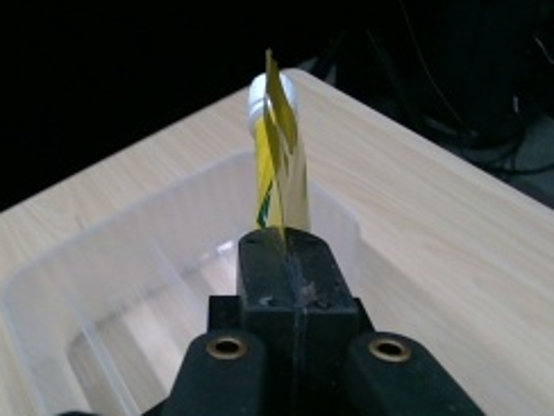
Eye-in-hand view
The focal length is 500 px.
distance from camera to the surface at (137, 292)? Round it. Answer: 42 cm
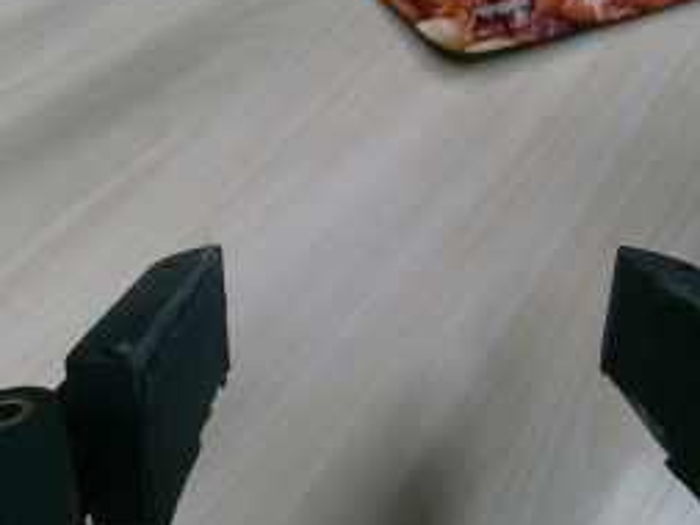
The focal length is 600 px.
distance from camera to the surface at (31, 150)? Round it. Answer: 19 cm
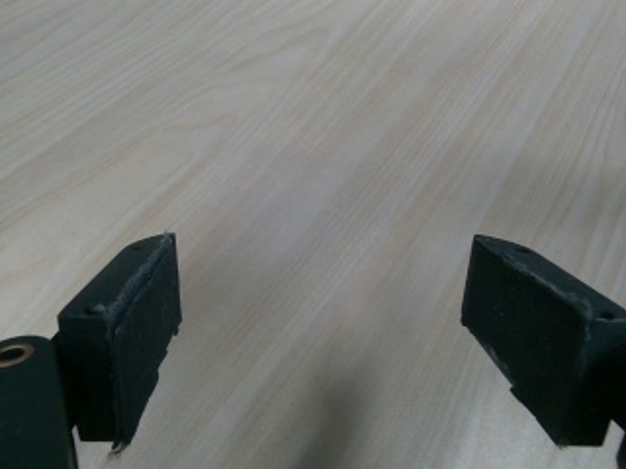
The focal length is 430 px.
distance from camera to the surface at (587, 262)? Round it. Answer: 17 cm
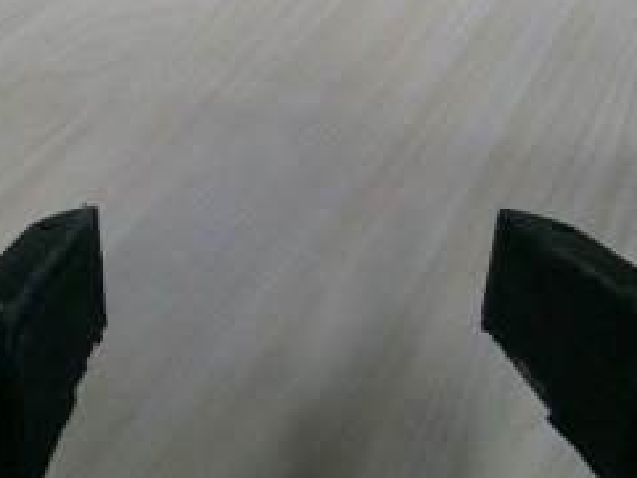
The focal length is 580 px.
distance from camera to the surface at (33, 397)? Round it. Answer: 7 cm
